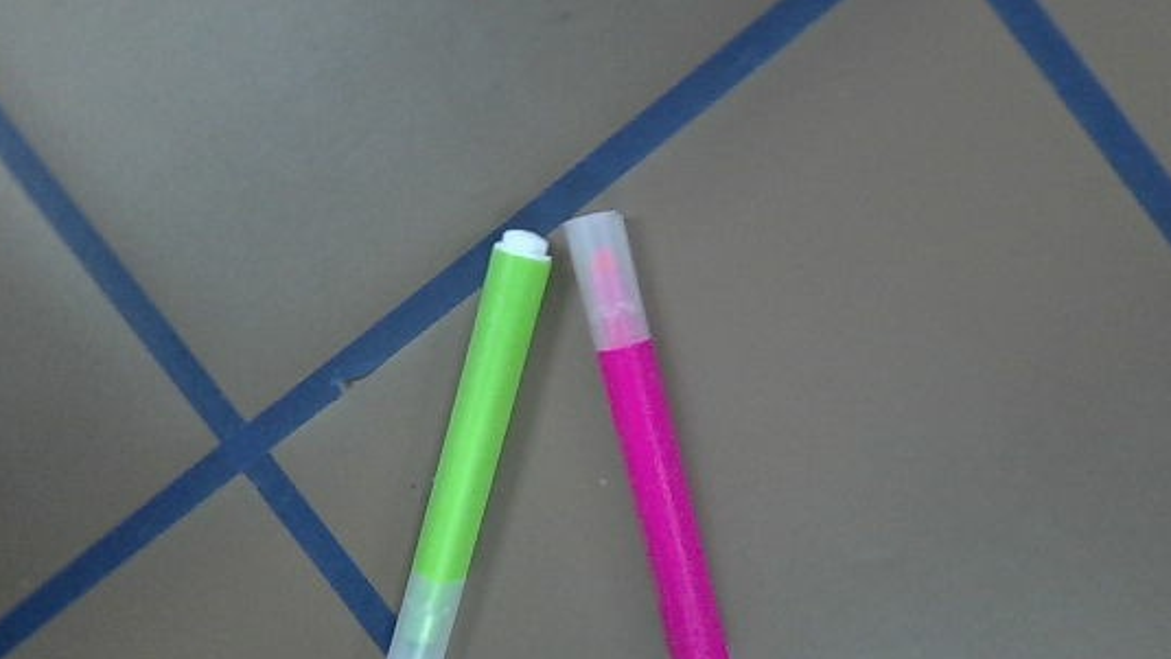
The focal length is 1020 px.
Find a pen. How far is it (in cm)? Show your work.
Position in the image: (598, 246)
Opposite edges: (623, 461), (676, 448)
Apparent span = √((676 - 623)² + (461 - 448)²) = 55 px
Physical span ≈ 1.5 cm
Distance from the camera = focal length × physical span / apparent span = 1020 × 1.5 / 55 = 27.8 cm
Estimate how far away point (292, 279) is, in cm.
28.7
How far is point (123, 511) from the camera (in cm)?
30.2
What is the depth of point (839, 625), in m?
0.281
